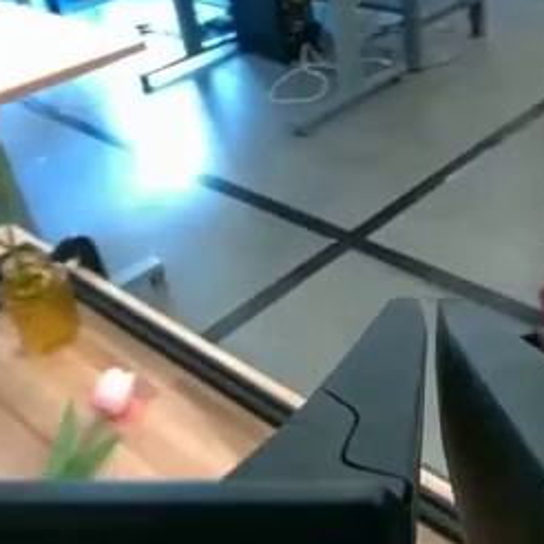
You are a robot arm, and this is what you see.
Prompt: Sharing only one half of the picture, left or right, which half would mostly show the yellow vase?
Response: Left

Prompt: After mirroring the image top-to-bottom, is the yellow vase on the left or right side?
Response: Left

